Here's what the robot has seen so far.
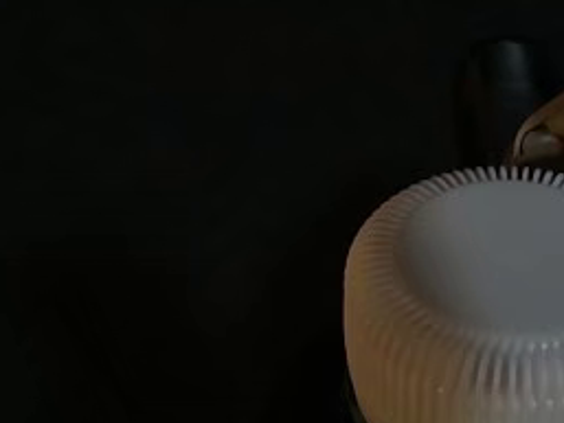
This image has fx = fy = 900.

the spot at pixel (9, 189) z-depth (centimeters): 62.2
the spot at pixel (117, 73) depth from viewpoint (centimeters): 60.2
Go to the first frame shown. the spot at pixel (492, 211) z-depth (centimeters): 7.9
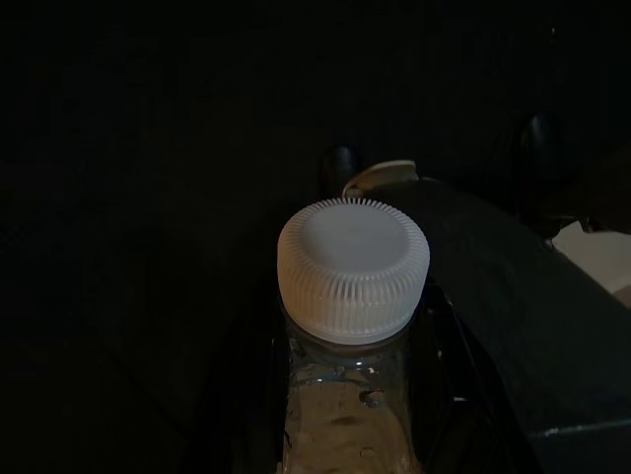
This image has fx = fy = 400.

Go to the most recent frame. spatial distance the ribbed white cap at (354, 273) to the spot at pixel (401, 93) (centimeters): 55.5
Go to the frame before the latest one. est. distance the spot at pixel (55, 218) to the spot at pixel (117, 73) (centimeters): 10.5
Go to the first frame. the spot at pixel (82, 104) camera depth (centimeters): 60.8
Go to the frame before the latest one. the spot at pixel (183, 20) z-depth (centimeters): 59.3
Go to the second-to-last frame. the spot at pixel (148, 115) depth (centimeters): 60.6
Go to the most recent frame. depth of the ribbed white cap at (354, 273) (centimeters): 7.2
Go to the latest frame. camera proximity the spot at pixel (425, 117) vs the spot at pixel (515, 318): spot at pixel (515, 318)
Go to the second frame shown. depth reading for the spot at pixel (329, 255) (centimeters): 7.3
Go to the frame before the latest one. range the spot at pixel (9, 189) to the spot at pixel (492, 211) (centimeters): 57.6
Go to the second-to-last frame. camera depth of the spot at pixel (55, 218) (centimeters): 62.3
